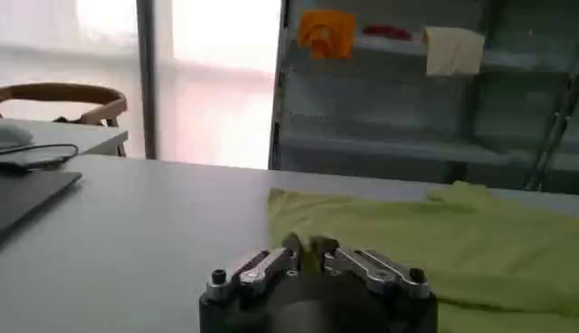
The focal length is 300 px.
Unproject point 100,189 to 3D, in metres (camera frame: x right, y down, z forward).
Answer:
(-0.266, 0.027, 0.417)

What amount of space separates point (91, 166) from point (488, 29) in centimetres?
161.1

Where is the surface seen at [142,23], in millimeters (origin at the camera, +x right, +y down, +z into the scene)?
(-740, -736, 1481)

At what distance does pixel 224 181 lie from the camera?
48.9cm

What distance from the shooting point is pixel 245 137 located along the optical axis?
1.68 m

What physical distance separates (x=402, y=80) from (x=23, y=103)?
1.88 metres

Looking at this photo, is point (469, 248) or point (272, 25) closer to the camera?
point (469, 248)

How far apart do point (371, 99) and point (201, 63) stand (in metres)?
0.89

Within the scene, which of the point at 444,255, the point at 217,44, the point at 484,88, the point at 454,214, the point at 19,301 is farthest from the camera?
the point at 217,44

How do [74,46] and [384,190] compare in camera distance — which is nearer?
[384,190]

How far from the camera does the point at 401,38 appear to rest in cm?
109.0

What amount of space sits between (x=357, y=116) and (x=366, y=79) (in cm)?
17.6

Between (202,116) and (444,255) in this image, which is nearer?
(444,255)

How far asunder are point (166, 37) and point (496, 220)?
5.284ft

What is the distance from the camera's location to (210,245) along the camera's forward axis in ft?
1.06

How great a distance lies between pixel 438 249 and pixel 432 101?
1.26 m

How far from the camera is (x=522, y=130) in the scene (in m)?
1.42

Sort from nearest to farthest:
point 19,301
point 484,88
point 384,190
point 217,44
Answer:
point 19,301
point 384,190
point 484,88
point 217,44

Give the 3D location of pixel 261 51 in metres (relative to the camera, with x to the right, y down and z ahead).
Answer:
(-0.150, -0.606, 1.517)

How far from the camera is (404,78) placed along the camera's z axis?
4.564 feet

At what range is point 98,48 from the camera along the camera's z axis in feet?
5.05

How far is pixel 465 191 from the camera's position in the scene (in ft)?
1.80

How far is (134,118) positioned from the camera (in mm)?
1662
